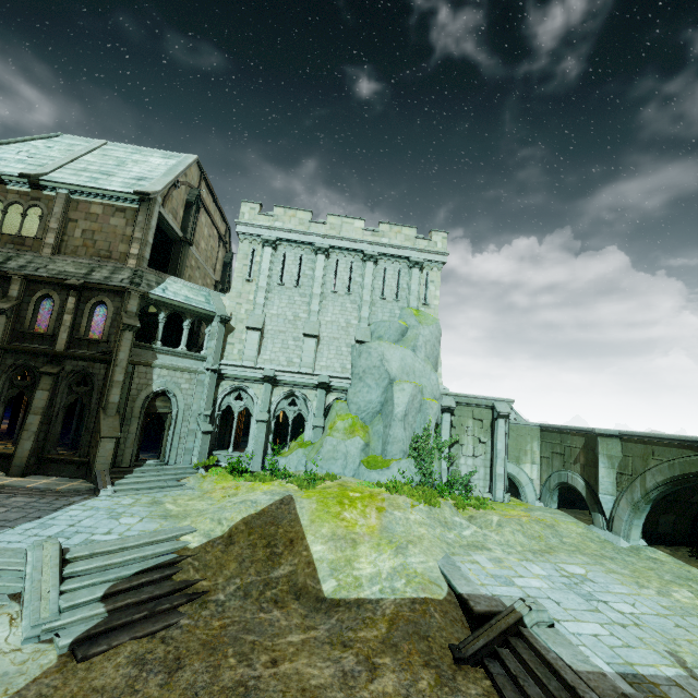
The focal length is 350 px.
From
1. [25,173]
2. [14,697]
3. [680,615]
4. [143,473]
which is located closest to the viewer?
[14,697]

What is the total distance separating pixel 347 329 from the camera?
72.3ft

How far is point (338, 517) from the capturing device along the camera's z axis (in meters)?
13.4

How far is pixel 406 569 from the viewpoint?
1098 cm

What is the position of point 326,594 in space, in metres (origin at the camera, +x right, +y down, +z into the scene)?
(-0.65, 7.17, 10.17)

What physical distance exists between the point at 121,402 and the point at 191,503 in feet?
20.1

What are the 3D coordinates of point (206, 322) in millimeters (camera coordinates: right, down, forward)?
(-8430, -1583, 20672)

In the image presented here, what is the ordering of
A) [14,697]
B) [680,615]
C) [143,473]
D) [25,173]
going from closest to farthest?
[14,697]
[680,615]
[143,473]
[25,173]

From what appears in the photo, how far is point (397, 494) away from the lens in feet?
51.2

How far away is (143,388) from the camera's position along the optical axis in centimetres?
1761

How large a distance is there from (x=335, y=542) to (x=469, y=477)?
11.7m

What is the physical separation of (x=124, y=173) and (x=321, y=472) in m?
20.9

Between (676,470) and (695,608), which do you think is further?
(676,470)

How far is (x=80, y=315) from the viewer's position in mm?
17016

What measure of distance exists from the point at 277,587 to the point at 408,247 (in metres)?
19.8

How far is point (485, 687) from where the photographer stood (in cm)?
749

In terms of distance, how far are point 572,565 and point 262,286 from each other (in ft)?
65.9

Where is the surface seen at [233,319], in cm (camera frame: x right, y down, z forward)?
(-706, -184, 2141)

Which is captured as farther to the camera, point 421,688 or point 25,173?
point 25,173

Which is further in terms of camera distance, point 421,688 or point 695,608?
point 695,608

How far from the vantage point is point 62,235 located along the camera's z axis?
61.1 ft

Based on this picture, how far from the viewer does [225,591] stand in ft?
32.1

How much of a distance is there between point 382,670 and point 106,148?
30547 mm
